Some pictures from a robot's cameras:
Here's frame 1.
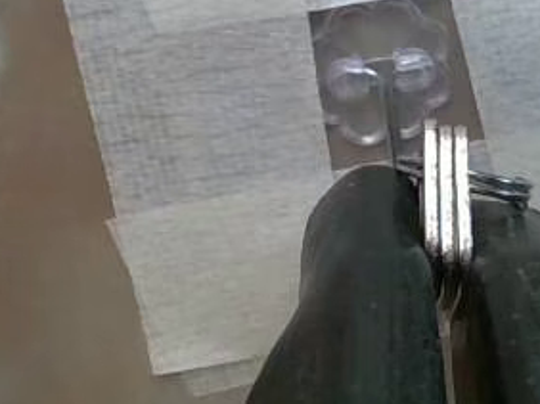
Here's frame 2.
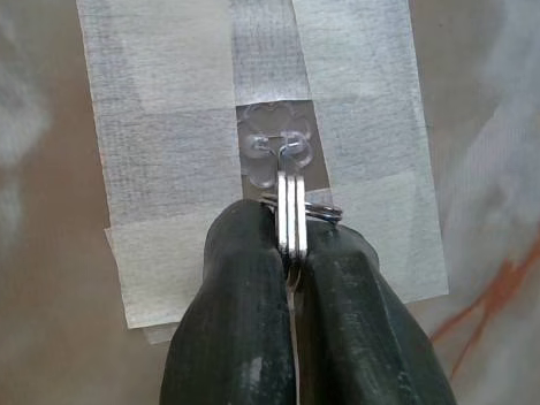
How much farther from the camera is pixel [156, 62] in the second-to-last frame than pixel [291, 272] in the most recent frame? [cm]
3.4 centimeters
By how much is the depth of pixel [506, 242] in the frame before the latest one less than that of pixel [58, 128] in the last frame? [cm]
2.9 centimeters
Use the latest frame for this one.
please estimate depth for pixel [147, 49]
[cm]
11.2 centimeters
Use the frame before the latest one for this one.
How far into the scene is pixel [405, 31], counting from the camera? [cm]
11.9 centimeters
